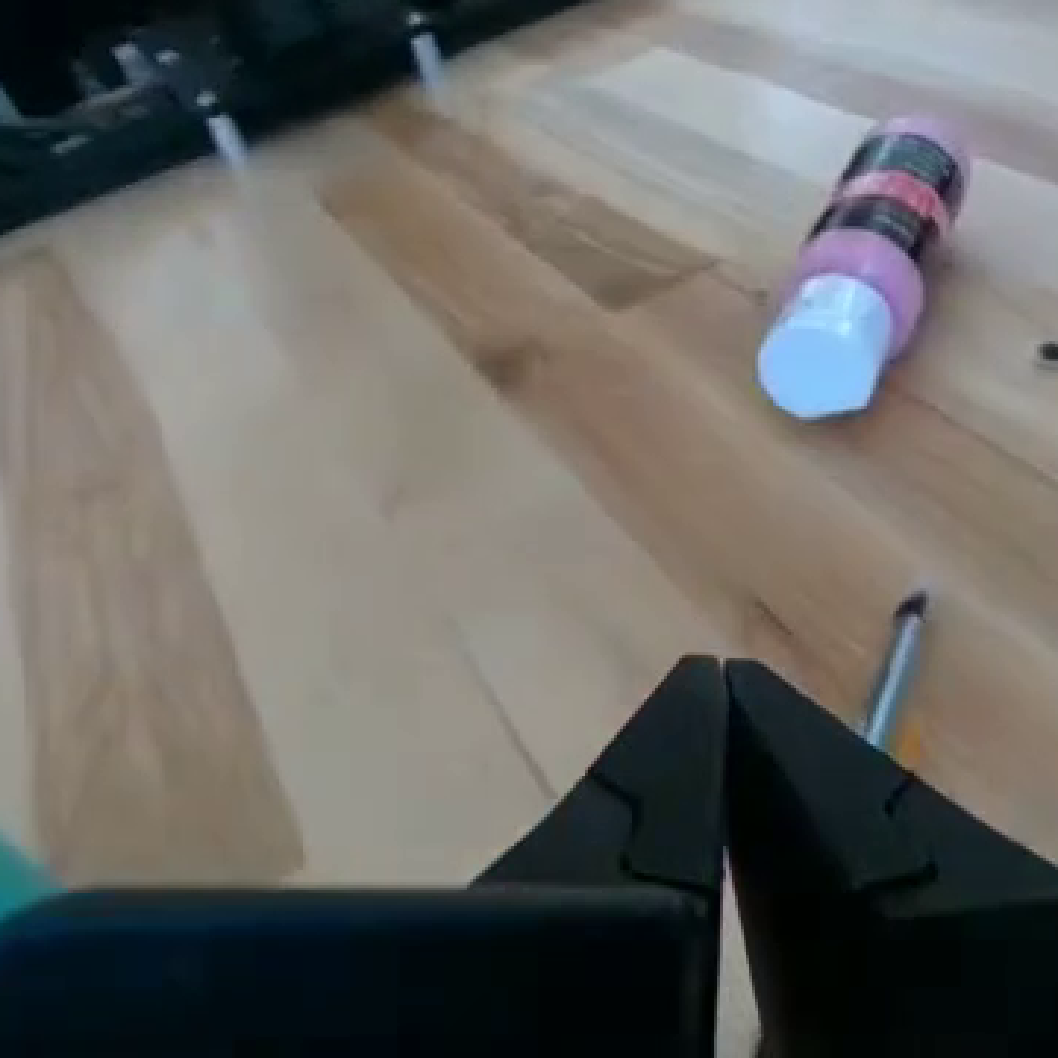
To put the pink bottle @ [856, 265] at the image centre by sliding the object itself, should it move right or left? Left
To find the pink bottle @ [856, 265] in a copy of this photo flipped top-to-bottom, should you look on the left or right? Right
